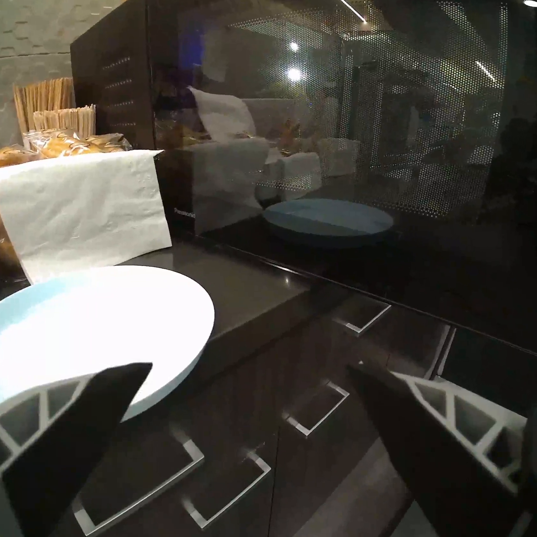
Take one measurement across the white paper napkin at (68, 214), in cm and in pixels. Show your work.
Physical span ≈ 16.1 cm
Opposite edges: (5, 227), (160, 197)
Apparent span = √((160 − 5)² + (227 − 197)²) = 158 px
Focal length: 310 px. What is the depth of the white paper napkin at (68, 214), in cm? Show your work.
Depth = focal length × physical span ÷ apparent span = 310 × 16.1 ÷ 158 = 31.6 cm
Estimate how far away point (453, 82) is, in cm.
17.4
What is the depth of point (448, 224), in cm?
20.8
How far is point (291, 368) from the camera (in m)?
0.36
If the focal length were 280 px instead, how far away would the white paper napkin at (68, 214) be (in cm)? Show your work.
Depth = focal length × physical span ÷ apparent span = 280 × 16.1 ÷ 158 = 28.5 cm
